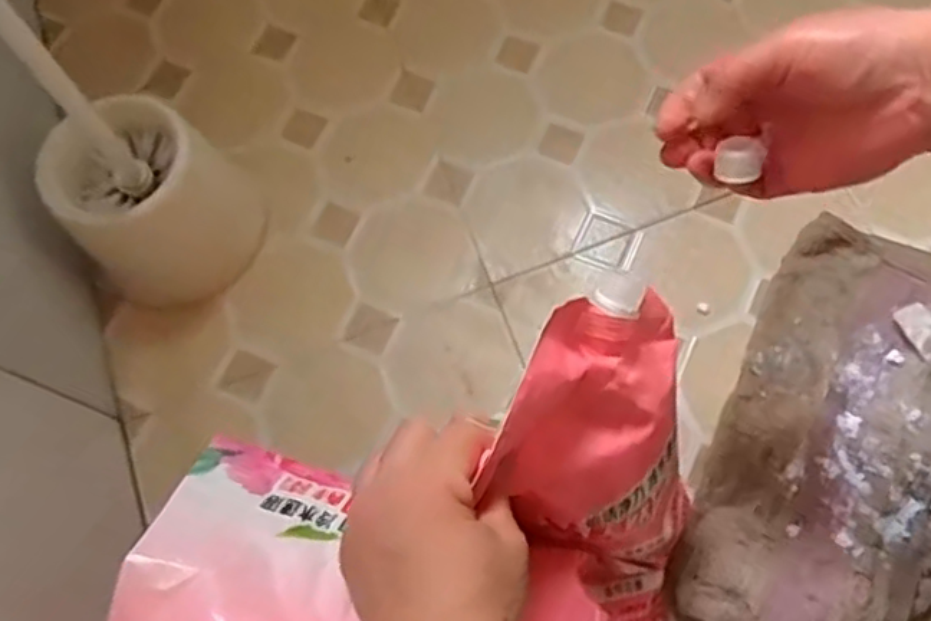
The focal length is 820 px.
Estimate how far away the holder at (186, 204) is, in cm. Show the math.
Edges: (67, 116), (220, 291)
Actual size ≈ 17.2 cm
Apparent size = √((220 - 67)² + (291 - 116)²) = 232 px
Depth = focal length · actual size / apparent size = 820 · 17.2 / 232 = 60.8 cm
